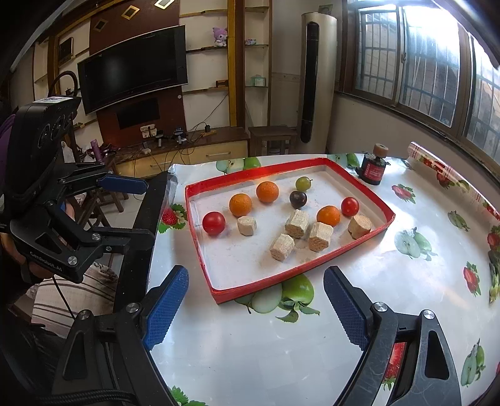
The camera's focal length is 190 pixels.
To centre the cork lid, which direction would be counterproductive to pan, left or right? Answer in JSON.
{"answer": "left"}
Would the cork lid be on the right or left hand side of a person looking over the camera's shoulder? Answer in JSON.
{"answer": "right"}
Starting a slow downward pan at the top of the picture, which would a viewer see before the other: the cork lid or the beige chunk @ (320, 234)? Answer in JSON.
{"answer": "the cork lid"}
